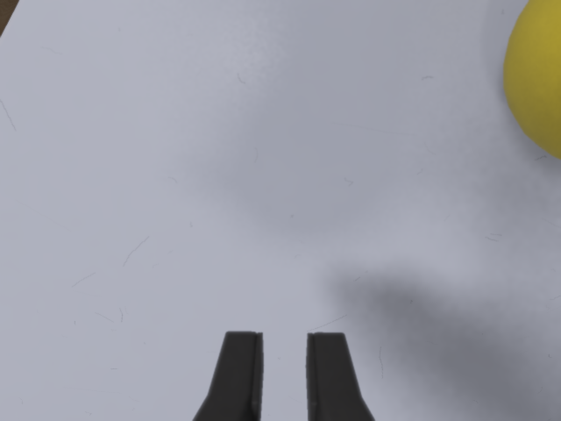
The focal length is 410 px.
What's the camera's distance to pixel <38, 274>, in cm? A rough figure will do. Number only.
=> 20
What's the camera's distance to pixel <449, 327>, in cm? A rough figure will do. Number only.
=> 22
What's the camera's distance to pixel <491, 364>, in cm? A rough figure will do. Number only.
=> 23
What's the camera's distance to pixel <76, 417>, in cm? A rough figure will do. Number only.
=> 26
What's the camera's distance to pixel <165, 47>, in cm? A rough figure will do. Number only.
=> 15
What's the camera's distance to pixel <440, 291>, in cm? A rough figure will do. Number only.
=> 20
